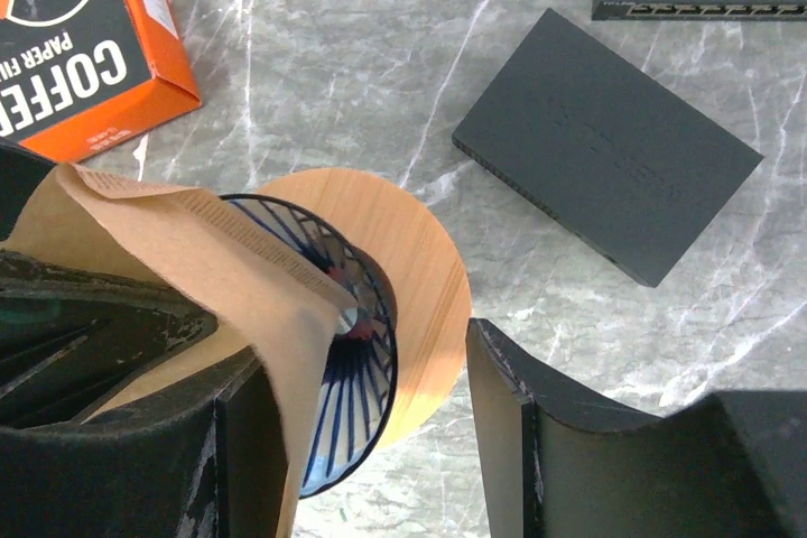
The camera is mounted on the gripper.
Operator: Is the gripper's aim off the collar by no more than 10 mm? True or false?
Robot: False
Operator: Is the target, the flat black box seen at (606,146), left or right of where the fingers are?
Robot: Right
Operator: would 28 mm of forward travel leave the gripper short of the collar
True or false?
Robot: True
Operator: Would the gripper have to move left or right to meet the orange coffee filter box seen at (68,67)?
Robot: Left
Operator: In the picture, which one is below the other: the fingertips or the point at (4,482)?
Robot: The point at (4,482)
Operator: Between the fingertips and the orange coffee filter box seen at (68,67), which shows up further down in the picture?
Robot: The fingertips
